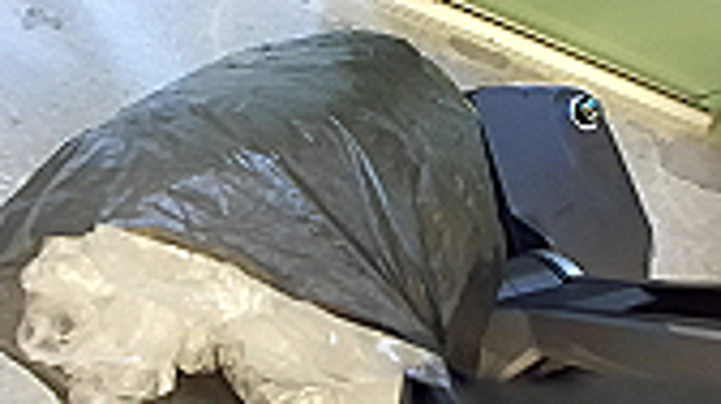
Which sits in front relative to the camera, point <572, 101> or point <538, 66>?
A: point <572, 101> B: point <538, 66>
-> A
More than 7 inches between the camera and point <560, 324>?
A: No B: Yes
-> B
Roughly how far is point <560, 324> from point <577, 70> in the actual scene?
A: 79.6 inches B: 38.7 inches C: 18.8 inches
-> B
What distance is there between point <688, 122> and point <169, 376>?
A: 185.0 inches B: 58.1 inches C: 32.6 inches D: 103.7 inches
-> B
Quick one: depth of point <577, 70>?
A: 66.9 inches B: 40.2 inches
-> B
How far from the camera would you say point <169, 376> is?
A: 4.2 inches B: 7.7 inches
-> B
So how far away from us is point <328, 221> in this picture?
A: 5.5 inches B: 3.1 inches
-> A
